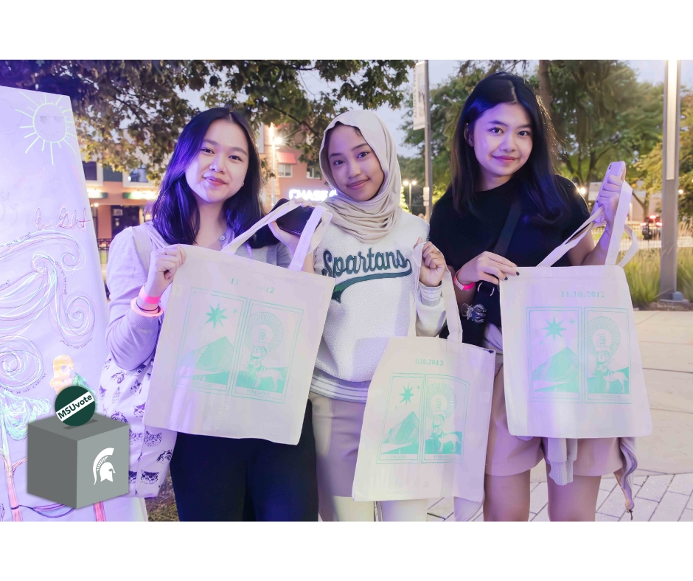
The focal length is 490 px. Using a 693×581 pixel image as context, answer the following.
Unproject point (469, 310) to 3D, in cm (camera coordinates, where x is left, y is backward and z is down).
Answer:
(-44, -176, 7)

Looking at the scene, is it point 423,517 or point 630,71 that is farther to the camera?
point 630,71

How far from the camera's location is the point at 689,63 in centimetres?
252

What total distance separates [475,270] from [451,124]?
126 inches

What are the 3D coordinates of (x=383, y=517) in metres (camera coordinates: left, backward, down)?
(-0.13, -1.76, 0.82)

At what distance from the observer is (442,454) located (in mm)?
1737

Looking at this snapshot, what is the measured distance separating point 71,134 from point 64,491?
1.39 m

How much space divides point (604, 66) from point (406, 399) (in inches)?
149

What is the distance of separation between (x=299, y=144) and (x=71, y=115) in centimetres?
114

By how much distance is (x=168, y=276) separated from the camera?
1494mm

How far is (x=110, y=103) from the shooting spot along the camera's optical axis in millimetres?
2445

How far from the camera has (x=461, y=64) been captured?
281cm

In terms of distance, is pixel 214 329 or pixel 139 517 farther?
pixel 139 517

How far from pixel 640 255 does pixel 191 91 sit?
419 centimetres

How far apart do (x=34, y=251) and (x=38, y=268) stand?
0.06 meters

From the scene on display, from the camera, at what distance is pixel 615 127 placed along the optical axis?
5.72 meters

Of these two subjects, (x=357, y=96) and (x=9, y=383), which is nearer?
(x=9, y=383)

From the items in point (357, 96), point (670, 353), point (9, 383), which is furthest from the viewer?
point (670, 353)

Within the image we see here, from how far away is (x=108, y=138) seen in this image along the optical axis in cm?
257

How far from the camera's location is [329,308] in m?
1.70

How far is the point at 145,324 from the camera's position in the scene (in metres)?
1.50

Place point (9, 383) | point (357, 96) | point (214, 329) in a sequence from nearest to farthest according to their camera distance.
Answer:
1. point (214, 329)
2. point (9, 383)
3. point (357, 96)

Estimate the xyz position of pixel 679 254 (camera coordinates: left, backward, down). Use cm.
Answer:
(-311, -456, -33)
